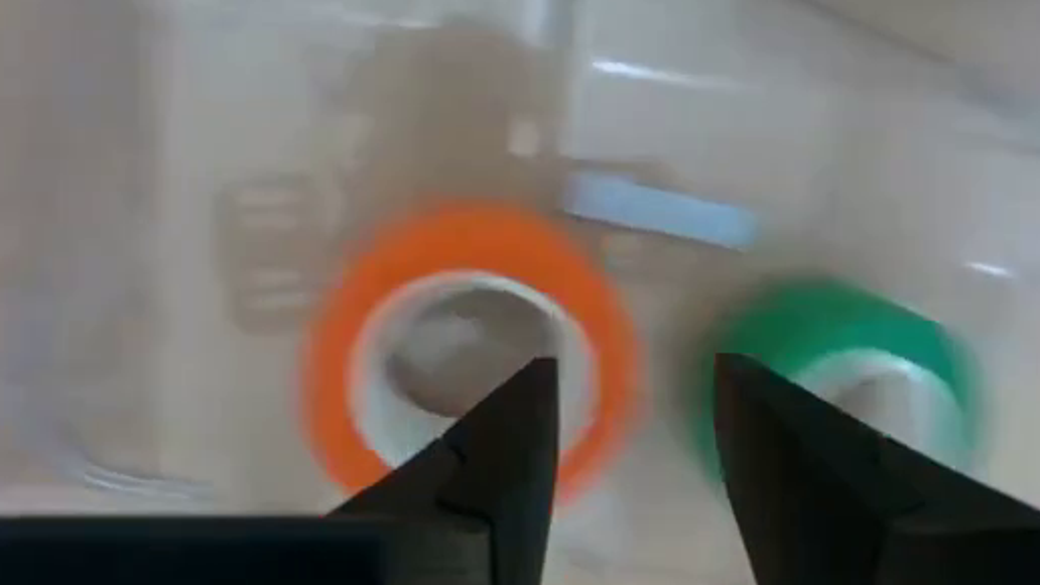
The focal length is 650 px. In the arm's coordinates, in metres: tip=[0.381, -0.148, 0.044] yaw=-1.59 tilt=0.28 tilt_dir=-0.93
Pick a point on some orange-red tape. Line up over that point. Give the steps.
Orange-red tape: pixel (472, 356)
Spot straight below the gripper: (580, 316)
Error right in the image ~ -0.024 m
Error up in the image ~ -0.010 m
Image right, in the arm's axes = (cos(yaw), sin(yaw)) = (cos(-1.59), sin(-1.59)) = (-0.019, -1.000)
Image up, in the arm's axes = (-sin(yaw), cos(yaw)) = (1.000, -0.019)
Move = error right * image right + error up * image up = -0.024 * (-0.019, -1.000) + (-0.010) * (1.000, -0.019) = (-0.010, 0.024) m
Goal = tip + move = (0.381, -0.148) + (-0.010, 0.024) = (0.371, -0.124) m
Distance to move = sqrt((-0.010)**2 + 0.024**2) = 0.026 m
Lined up already (within 0.02 m)? 0.026 >= 0.02, so no
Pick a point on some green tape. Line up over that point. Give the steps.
Green tape: pixel (841, 370)
Spot straight below the gripper: (580, 316)
Error right in the image ~ 0.057 m
Error up in the image ~ -0.012 m
Image right, in the arm's axes = (cos(yaw), sin(yaw)) = (cos(-1.59), sin(-1.59)) = (-0.019, -1.000)
Image up, in the arm's axes = (-sin(yaw), cos(yaw)) = (1.000, -0.019)
Move = error right * image right + error up * image up = 0.057 * (-0.019, -1.000) + (-0.012) * (1.000, -0.019) = (-0.013, -0.057) m
Goal = tip + move = (0.381, -0.148) + (-0.013, -0.057) = (0.368, -0.205) m
Distance to move = sqrt((-0.013)**2 + (-0.057)**2) = 0.058 m
Lined up already (within 0.02 m)? 0.058 >= 0.02, so no
